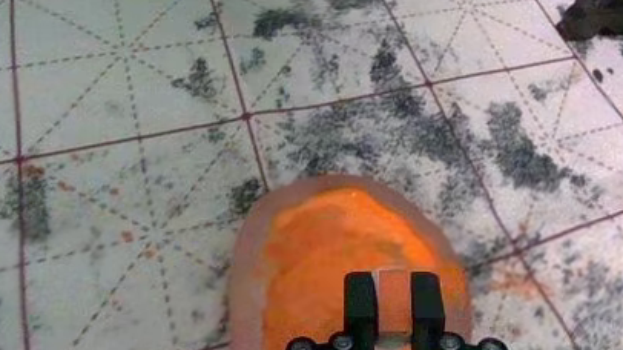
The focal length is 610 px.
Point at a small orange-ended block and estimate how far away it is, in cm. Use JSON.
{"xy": [395, 280], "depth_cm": 15.5}
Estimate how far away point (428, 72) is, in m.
0.327
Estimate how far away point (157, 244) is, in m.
0.244
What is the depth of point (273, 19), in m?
0.333
